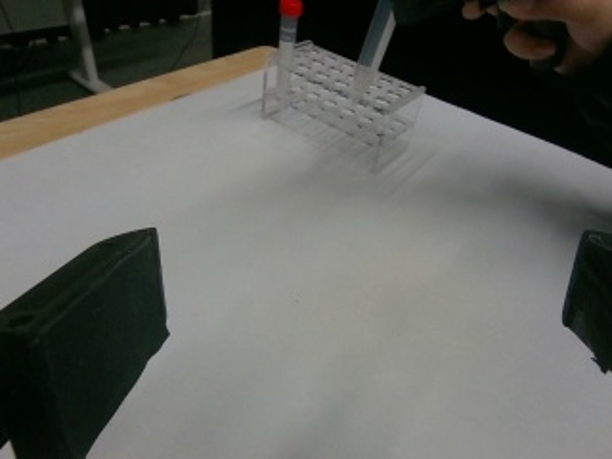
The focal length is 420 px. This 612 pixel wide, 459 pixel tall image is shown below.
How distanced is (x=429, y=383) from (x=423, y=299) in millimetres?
69

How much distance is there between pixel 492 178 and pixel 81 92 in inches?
68.52

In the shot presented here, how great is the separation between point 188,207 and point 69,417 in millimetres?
302

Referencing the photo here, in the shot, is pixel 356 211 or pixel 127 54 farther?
pixel 127 54

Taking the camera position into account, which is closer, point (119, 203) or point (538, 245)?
point (119, 203)

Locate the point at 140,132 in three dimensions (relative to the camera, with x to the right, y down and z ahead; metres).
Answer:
(-0.168, -0.098, 0.431)

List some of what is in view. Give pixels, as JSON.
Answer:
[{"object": "clear plastic rack", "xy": [347, 94]}]

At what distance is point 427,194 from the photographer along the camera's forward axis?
41.1 centimetres

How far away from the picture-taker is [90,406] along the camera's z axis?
0.221ft

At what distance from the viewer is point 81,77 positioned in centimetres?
173.5

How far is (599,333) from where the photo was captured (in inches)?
2.95

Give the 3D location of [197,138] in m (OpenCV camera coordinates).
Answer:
(-0.111, -0.094, 0.436)

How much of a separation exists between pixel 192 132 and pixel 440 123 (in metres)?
0.311

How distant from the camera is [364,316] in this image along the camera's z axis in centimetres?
29.1

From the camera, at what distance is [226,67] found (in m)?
0.623

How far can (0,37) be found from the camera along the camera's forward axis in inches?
72.10

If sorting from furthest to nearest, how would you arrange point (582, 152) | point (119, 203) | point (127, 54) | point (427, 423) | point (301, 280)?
point (127, 54) > point (582, 152) > point (119, 203) > point (301, 280) > point (427, 423)

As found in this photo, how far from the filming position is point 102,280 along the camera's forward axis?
0.070 m
